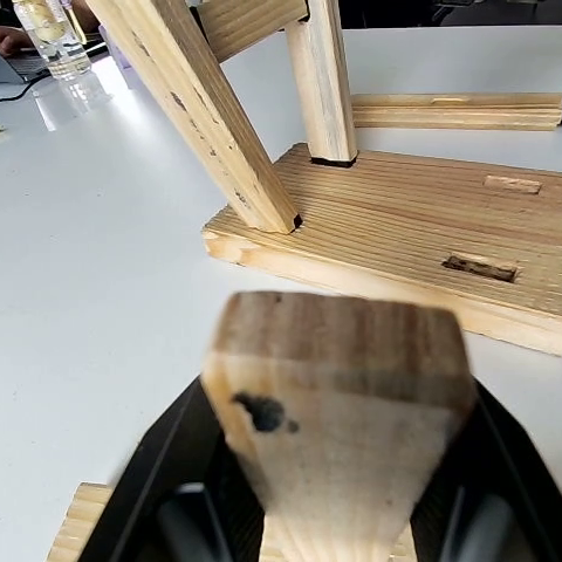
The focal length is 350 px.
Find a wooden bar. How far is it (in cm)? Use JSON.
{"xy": [160, 38], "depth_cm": 15.1}
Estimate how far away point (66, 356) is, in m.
0.19
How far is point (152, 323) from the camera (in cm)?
19.9
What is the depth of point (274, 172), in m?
0.20
